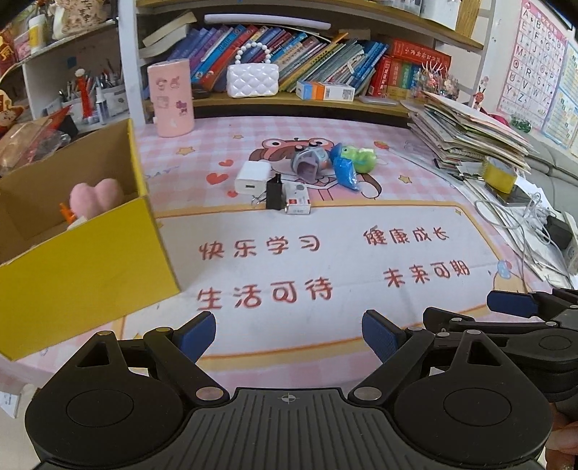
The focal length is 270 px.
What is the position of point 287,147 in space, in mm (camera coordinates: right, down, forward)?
(-6, -195, 487)

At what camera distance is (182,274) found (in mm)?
271

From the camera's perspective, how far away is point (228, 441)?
0.145 ft

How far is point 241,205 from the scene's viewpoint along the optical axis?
0.355 metres

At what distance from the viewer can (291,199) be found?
1.137 feet

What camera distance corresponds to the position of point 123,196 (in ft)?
1.046

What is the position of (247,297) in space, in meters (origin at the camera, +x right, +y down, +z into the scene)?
(-0.042, 0.046, 0.261)

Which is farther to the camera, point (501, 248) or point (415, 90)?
point (415, 90)

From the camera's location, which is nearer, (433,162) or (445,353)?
(445,353)

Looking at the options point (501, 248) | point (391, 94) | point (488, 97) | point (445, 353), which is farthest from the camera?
point (488, 97)

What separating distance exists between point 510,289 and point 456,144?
358 millimetres

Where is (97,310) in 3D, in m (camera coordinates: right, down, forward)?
(-0.181, 0.057, 0.202)

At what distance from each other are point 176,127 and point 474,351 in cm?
59.0

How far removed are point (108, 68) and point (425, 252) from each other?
3.272ft

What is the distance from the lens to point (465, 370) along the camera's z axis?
0.061m

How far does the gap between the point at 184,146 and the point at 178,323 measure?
37.4 centimetres

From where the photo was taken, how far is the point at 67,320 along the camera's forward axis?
18.5cm

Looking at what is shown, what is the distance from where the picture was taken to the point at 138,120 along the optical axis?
547 mm

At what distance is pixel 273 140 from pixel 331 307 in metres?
0.375

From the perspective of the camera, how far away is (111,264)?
7.17 inches

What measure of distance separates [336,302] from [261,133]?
406mm

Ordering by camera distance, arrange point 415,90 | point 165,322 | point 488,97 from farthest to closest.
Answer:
1. point 488,97
2. point 415,90
3. point 165,322
